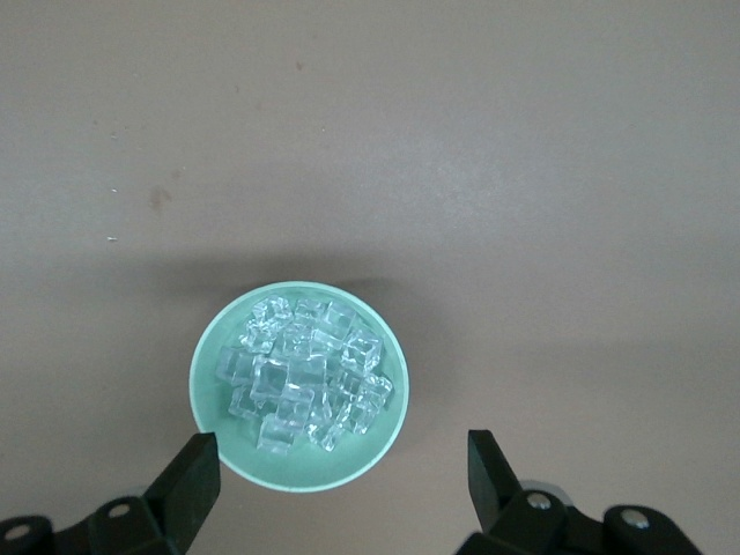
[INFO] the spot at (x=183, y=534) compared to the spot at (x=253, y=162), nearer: The spot at (x=183, y=534)
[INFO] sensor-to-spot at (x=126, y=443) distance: 33.2 cm
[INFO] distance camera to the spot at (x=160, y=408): 32.9 cm
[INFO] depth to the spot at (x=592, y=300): 32.5 cm
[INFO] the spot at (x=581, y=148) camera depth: 31.2 cm
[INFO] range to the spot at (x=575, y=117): 31.0 cm
